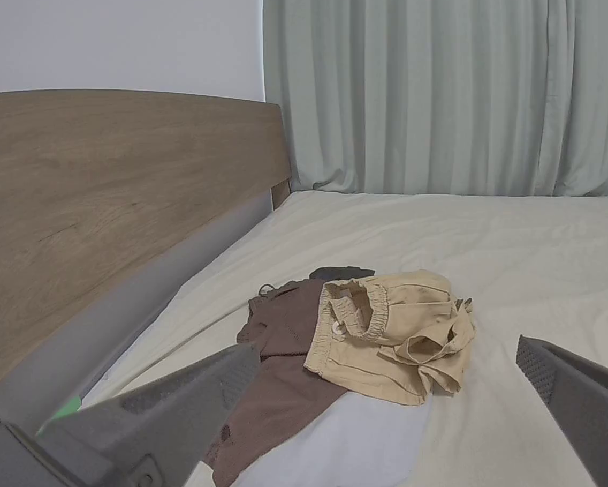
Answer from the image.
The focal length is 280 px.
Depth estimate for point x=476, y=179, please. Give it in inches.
Somewhere near 49 in.
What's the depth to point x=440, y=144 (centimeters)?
Maybe 124 cm.
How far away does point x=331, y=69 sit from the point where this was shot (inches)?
About 48 in.
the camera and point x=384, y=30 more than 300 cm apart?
no
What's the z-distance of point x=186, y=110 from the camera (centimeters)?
Looks like 75 cm.
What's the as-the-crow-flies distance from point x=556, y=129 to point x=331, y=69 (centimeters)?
roughly 123 cm
